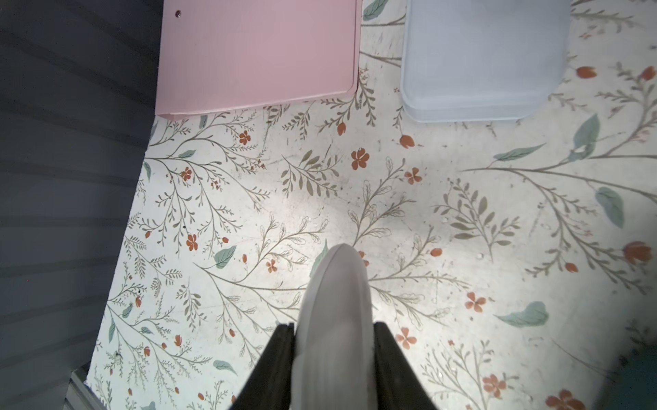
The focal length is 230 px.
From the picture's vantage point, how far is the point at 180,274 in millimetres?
266

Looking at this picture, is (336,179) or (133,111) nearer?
(336,179)

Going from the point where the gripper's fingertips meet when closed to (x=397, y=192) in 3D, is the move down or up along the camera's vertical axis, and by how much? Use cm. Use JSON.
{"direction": "up", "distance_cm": 5.9}

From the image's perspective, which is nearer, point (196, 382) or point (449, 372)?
point (449, 372)

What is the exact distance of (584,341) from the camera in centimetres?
13.6

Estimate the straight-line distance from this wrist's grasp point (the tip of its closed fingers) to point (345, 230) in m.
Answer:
0.11

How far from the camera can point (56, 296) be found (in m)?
0.30

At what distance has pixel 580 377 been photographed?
0.446 feet

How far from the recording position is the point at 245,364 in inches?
8.84

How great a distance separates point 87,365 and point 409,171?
52.5cm

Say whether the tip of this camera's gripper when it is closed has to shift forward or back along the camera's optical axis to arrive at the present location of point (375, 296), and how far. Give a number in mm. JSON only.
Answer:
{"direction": "forward", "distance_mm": 87}

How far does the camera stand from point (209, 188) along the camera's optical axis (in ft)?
0.85

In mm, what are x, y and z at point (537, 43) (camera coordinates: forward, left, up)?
(130, -118, 86)

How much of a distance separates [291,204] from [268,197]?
2.7 cm

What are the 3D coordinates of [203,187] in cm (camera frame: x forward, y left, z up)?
(26.2, 14.2, 1.8)

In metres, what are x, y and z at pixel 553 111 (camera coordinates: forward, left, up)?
(0.149, -0.145, 0.057)

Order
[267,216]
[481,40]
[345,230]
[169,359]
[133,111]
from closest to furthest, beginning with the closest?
[481,40] < [345,230] < [267,216] < [169,359] < [133,111]

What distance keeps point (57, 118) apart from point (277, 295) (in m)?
0.31

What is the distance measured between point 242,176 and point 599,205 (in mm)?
275

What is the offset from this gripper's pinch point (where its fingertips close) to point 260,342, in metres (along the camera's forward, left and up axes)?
(0.125, 0.064, -0.073)

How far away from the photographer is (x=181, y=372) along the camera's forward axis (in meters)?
0.26

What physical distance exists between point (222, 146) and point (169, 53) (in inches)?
5.00

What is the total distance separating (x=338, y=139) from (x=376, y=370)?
0.17 metres

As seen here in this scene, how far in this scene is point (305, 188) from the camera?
213 millimetres

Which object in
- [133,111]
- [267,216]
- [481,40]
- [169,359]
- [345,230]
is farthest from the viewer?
[133,111]

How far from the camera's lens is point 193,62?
25.9 cm

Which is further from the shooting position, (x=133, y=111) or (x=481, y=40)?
(x=133, y=111)
